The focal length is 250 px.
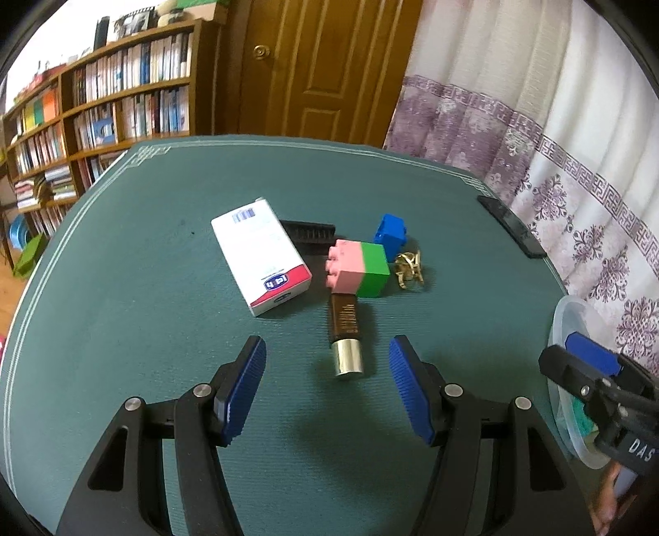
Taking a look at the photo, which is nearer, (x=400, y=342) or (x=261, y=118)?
(x=400, y=342)

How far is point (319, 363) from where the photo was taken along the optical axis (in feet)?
0.530

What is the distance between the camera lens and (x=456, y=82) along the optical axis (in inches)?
18.79

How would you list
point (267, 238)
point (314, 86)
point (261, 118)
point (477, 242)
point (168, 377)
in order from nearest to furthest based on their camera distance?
point (168, 377)
point (267, 238)
point (477, 242)
point (314, 86)
point (261, 118)

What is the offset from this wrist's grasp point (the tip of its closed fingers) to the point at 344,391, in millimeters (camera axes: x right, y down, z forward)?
(12, 39, 21)

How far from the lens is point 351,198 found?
306 millimetres

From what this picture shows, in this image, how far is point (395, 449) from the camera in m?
0.129

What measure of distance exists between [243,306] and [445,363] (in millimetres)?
161

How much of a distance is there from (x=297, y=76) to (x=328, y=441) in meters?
1.239

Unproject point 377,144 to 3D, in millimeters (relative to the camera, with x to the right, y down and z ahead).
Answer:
(265, -670, 1158)

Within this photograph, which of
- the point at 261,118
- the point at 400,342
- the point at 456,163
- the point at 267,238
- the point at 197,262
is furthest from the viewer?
the point at 261,118

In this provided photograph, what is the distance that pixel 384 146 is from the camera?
3.619 feet

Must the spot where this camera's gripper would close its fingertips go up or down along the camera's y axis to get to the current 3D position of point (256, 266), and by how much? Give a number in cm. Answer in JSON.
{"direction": "up", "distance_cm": 4.1}

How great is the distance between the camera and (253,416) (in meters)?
0.130

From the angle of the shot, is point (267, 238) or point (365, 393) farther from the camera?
point (267, 238)

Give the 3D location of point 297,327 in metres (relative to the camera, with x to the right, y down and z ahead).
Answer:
(-0.020, 0.037, 0.177)

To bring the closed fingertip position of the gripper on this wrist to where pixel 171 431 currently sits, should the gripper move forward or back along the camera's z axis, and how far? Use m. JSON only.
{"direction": "back", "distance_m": 0.070}

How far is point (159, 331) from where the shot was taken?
5.89 inches

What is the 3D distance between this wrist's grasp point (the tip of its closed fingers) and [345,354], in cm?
2.9

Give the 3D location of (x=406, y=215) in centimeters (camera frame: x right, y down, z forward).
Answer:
(10.2, -7.8, 30.5)

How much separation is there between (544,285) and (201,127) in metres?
1.219

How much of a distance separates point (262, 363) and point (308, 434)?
0.193 feet

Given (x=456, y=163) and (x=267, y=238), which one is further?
(x=456, y=163)

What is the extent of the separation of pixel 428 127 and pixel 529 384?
781 mm

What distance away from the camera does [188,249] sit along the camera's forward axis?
20.5 cm

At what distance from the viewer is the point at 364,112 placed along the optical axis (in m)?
1.032

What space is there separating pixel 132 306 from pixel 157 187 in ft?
0.615
